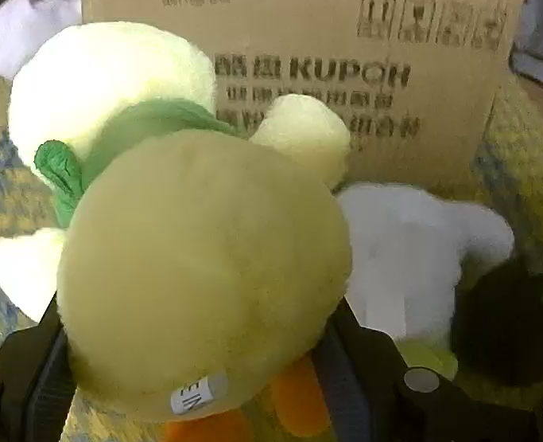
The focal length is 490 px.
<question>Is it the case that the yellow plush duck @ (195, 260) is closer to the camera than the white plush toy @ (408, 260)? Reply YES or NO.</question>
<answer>YES.</answer>
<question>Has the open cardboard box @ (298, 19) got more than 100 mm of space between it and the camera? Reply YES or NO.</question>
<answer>YES.</answer>
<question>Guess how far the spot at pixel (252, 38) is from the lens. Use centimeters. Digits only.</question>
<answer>22.9</answer>
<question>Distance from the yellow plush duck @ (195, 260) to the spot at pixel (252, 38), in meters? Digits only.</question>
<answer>0.172</answer>
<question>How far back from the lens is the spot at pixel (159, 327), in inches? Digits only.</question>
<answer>3.3</answer>
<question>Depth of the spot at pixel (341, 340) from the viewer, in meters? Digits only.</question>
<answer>0.094</answer>
